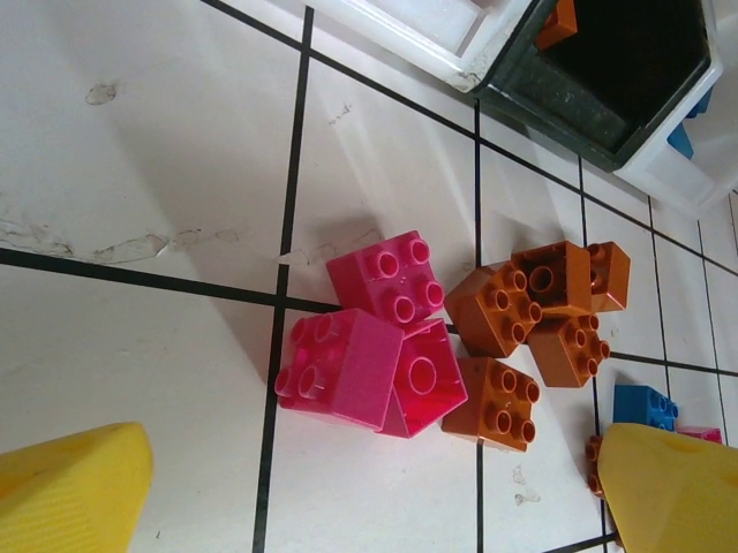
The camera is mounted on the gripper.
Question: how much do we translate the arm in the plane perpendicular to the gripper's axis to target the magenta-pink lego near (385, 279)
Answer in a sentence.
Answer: The in-plane displacement between the gripper axis and the magenta-pink lego near (385, 279) amounts to 0.5cm to the right and 0.2cm up.

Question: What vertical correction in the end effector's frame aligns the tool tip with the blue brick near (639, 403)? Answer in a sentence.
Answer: The up/down offset of the blue brick near (639, 403) from the tool axis, in the tool frame, is 10.8cm down.

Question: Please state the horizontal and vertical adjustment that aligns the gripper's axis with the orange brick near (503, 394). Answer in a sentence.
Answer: The in-plane displacement from the gripper axis to the orange brick near (503, 394) amounts to 5.3cm to the right and 5.1cm down.

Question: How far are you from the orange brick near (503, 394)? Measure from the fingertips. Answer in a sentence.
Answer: From the end effector fingertips to the orange brick near (503, 394) it is 10.6cm.

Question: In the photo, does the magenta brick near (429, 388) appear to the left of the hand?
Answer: nope

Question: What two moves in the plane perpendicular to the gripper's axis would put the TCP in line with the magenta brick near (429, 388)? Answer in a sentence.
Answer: To center the magenta brick near (429, 388) on the tool axis, the gripper moves 2.0cm to the right and 3.1cm down.

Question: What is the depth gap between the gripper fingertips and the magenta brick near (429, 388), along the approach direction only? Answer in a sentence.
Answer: The approach depth from the fingertips to the magenta brick near (429, 388) is about 5.5cm.

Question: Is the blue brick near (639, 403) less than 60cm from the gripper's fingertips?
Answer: yep

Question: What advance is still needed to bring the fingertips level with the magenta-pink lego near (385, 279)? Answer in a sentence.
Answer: Ignoring sideways offset, the magenta-pink lego near (385, 279) is ahead of the fingertips along the gripper's pointing direction by 7.2cm.

